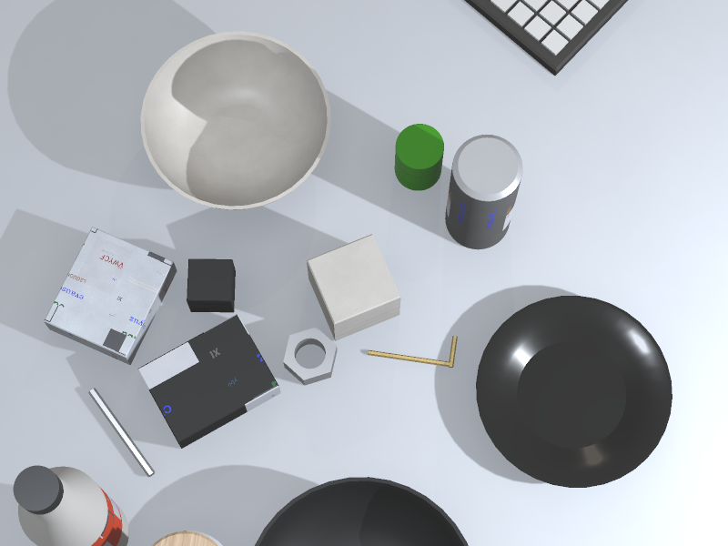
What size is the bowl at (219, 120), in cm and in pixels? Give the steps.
True size: about 15.3 cm
Endpoints: (141, 120), (330, 120)
Size in pixels = 330 - 141 = 189 px
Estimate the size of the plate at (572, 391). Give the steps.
True size: about 15.4 cm
Endpoints: (476, 391), (672, 391)
Size in pixels = 672 - 476 = 196 px
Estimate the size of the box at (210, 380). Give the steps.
True size: about 9.0 cm
Endpoints: (159, 409), (259, 353)
Size in pixels = sqrt((259 - 159)^2 + (409 - 353)^2) = 115 px
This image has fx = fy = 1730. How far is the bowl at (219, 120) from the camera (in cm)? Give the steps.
Depth = focal length * true size / size in pixels = 1730 * 15.3 / 189 = 140.0 cm
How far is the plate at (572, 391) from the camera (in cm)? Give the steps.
Depth = focal length * true size / size in pixels = 1730 * 15.4 / 196 = 135.9 cm
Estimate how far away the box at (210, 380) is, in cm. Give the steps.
Depth = focal length * true size / size in pixels = 1730 * 9.0 / 115 = 135.4 cm
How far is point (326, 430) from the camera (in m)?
1.37
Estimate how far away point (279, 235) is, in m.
1.42
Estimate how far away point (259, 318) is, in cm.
139.9
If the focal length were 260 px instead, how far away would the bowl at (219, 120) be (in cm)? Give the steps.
Depth = focal length * true size / size in pixels = 260 * 15.3 / 189 = 21.0 cm
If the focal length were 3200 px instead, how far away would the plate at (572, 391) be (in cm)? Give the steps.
Depth = focal length * true size / size in pixels = 3200 * 15.4 / 196 = 251.4 cm
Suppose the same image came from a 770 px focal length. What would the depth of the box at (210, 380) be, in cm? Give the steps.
Depth = focal length * true size / size in pixels = 770 * 9.0 / 115 = 60.3 cm
